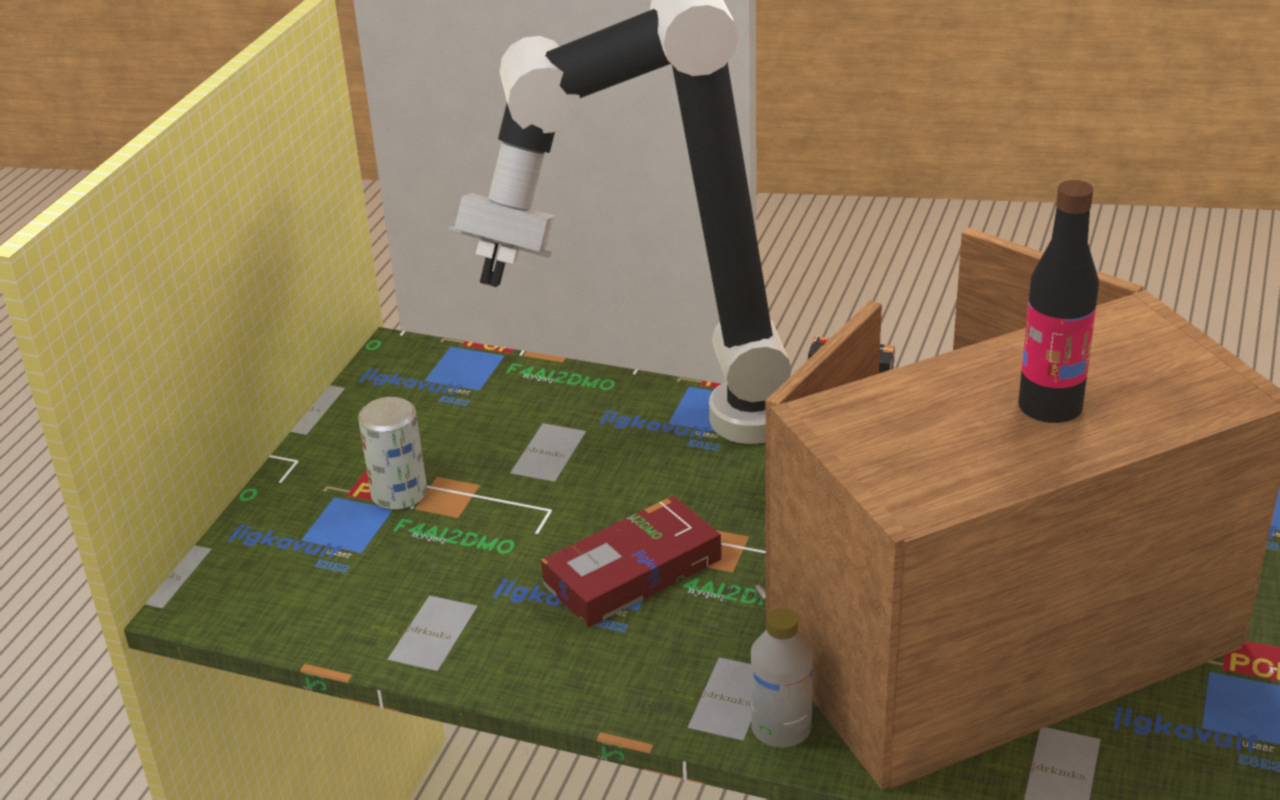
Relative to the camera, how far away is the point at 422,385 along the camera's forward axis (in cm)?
226.9

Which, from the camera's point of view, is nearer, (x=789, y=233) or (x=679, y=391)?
(x=679, y=391)

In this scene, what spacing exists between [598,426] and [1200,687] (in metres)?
0.783

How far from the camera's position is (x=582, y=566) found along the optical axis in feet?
6.262

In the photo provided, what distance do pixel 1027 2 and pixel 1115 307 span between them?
232.4 cm

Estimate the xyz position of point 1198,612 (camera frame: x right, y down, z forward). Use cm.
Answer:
(55.7, 21.2, 175.1)

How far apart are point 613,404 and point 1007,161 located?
2.229m

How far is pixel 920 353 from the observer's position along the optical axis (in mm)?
3719

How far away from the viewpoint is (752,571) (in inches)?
76.68

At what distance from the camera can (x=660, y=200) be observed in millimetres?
3189

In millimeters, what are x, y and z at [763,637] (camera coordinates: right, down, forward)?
(119, 228, 1688)

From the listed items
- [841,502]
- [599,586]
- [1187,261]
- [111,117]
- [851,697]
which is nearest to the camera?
[841,502]

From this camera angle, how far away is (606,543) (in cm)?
193.8

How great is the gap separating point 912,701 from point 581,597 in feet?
1.323

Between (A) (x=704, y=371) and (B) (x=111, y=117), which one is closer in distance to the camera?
(A) (x=704, y=371)

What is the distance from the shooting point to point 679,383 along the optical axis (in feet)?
7.380

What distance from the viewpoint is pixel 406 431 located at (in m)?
2.003
